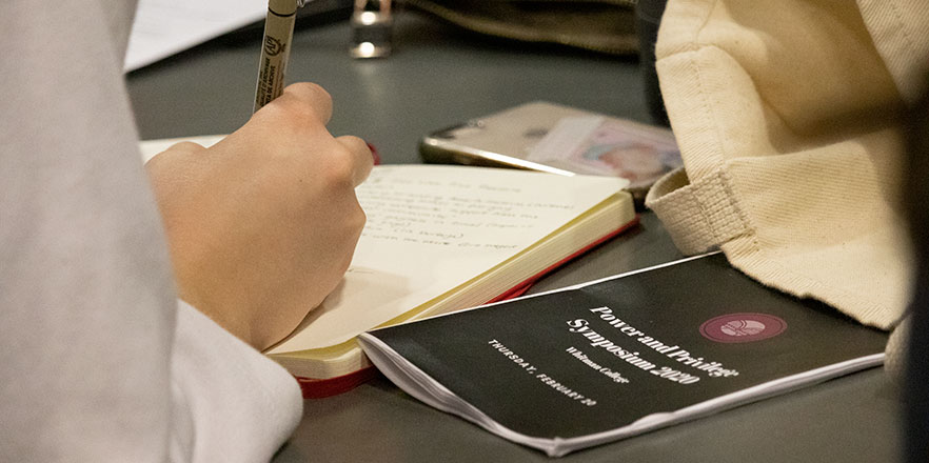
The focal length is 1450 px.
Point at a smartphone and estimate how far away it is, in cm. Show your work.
Pixel: (558, 143)
Edges: (423, 137), (678, 152)
Size in the image = sqrt((678 - 423)**2 + (152 - 137)**2) = 255 px
Physical size ~ 12.7 cm
Depth = focal length * physical size / size in the image = 1450 * 12.7 / 255 = 72.2 cm
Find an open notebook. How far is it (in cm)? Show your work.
Pixel: (446, 250)
Edges: (269, 351), (623, 179)
Size in the image = sqrt((623 - 269)**2 + (351 - 179)**2) = 394 px
Physical size ~ 16.0 cm
Depth = focal length * physical size / size in the image = 1450 * 16.0 / 394 = 58.9 cm
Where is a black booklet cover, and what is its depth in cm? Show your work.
Pixel: (621, 355)
Edges: (386, 371), (883, 334)
Size in the image = sqrt((883 - 386)**2 + (371 - 334)**2) = 498 px
Physical size ~ 17.1 cm
Depth = focal length * physical size / size in the image = 1450 * 17.1 / 498 = 49.8 cm
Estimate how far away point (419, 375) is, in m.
0.49
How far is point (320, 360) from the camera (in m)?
0.50
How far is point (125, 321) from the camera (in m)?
0.39
